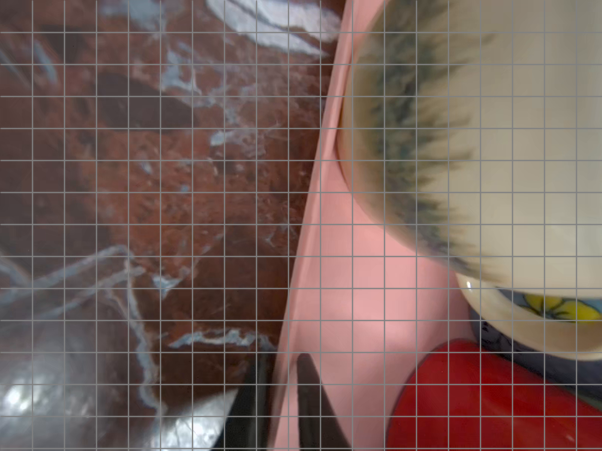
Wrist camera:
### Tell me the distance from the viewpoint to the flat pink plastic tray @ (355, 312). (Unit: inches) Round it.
about 5 inches

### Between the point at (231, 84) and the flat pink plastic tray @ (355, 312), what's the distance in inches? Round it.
about 4 inches

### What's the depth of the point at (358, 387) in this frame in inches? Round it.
about 5 inches

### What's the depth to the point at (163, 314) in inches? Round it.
about 3 inches

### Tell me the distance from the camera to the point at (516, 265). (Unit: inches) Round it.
about 2 inches

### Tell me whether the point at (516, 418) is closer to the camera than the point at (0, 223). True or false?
false

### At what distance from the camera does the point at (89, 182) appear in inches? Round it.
about 3 inches

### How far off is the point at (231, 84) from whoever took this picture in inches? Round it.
about 3 inches

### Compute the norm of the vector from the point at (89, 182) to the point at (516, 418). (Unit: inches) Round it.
about 6 inches

